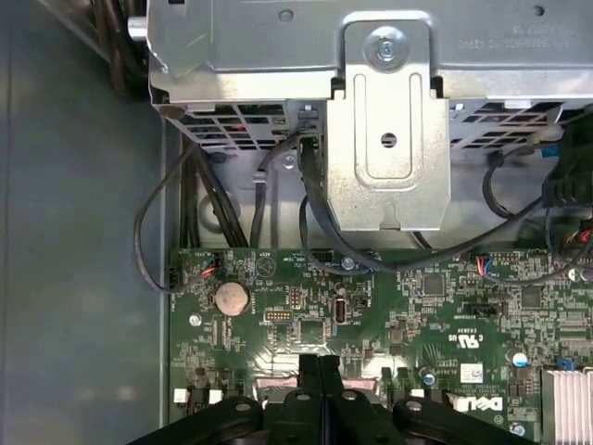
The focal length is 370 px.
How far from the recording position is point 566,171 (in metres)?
0.166

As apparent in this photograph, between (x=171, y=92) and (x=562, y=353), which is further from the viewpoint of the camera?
(x=562, y=353)

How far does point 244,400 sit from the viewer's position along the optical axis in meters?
0.107

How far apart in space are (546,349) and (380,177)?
0.549ft

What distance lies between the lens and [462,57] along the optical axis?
14.5cm

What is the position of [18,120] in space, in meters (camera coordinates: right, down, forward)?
(-0.082, -0.032, 0.109)

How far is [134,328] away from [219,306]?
0.163 feet

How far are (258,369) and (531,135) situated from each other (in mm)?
206

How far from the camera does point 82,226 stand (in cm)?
14.0

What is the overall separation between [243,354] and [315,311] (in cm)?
5.2

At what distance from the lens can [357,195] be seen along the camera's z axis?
0.474 ft

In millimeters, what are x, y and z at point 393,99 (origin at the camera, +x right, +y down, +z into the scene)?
(39, -50, 145)

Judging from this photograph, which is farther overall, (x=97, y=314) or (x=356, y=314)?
(x=356, y=314)

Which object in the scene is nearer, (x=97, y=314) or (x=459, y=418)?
(x=459, y=418)

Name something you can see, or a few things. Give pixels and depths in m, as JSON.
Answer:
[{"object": "metal drive cage", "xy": [389, 139], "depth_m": 0.149}, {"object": "green motherboard", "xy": [435, 307], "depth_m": 0.222}]

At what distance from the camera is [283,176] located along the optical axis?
242 mm

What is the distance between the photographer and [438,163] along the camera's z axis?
0.472 feet

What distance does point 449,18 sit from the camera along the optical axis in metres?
0.145
